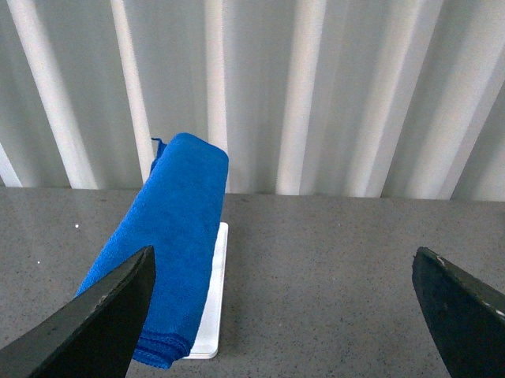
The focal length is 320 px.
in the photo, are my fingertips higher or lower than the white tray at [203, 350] higher
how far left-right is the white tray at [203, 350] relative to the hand 6.6 centimetres left
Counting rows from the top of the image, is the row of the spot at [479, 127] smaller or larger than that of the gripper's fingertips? smaller
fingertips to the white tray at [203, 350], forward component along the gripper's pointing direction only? 15.2 centimetres
